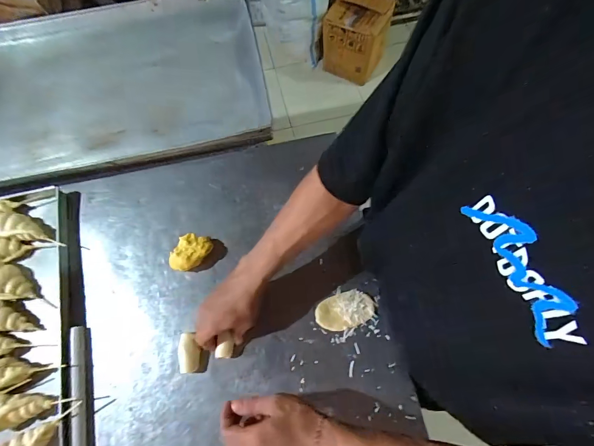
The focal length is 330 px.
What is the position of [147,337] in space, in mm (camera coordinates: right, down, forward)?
(-248, 190, 550)

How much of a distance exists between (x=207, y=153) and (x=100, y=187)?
0.213 m

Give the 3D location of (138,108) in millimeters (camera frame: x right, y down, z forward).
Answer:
(-327, -236, 683)

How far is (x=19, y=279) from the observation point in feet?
1.826

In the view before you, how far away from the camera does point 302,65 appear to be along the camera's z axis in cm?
173.2

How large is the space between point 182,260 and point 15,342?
29.5 centimetres

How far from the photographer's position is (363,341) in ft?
1.754

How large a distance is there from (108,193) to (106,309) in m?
0.217

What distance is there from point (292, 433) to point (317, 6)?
66.46 inches

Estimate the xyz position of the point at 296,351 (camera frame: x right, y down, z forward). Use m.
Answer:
(0.000, 0.208, 0.536)

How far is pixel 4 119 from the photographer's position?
679 mm

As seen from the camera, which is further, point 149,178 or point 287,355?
point 149,178

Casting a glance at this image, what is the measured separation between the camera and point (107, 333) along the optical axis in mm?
561

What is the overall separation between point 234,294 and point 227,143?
1.025ft

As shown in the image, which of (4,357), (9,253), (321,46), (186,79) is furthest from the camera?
(321,46)

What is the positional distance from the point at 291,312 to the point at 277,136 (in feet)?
4.030

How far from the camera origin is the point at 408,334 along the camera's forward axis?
53.1 centimetres

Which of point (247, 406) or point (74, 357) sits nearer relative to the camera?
point (247, 406)

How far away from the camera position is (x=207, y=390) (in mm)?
520

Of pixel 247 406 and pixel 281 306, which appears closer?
pixel 247 406

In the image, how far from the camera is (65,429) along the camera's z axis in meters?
0.488

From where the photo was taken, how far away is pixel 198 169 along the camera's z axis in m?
0.648

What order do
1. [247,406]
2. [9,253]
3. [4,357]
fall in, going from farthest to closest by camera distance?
[9,253] > [4,357] > [247,406]
